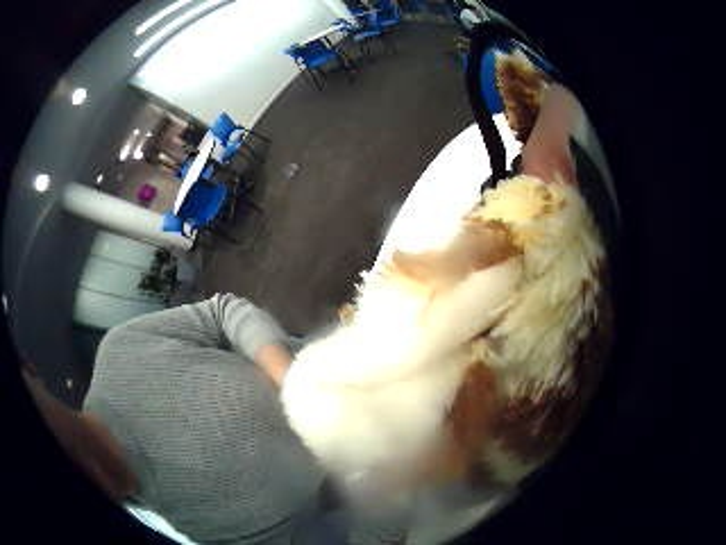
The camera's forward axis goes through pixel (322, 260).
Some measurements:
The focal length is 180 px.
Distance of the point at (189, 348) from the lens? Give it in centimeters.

The point at (189, 348) sits about 22 cm away.

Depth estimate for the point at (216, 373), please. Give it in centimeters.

It's about 20 cm away.

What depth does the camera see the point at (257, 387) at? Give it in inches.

The depth is 8 in.

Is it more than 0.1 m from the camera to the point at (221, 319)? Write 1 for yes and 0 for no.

1

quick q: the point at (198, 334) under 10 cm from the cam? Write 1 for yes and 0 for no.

0

